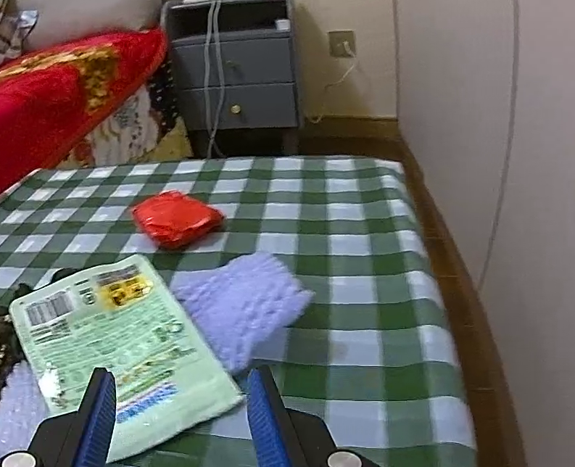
Operator: Which one is farther, camera-wise: the surface at (520, 402) or the surface at (315, 403)? Answer in a sentence.
Robot: The surface at (520, 402), it's more distant.
Operator: ok so the surface at (84, 449) and the surface at (557, 310), which one is further away from the camera in this shot
Answer in a sentence.
Robot: My answer is the surface at (557, 310).
Operator: For the surface at (228, 440) and the surface at (230, 357), whose distance to the camera is larger? Answer in a sentence.
Robot: The surface at (230, 357) is more distant.
Operator: In this photo, does the surface at (353, 77) lie less than 830 mm from the point the shot was taken from? Return a boolean.
Robot: false
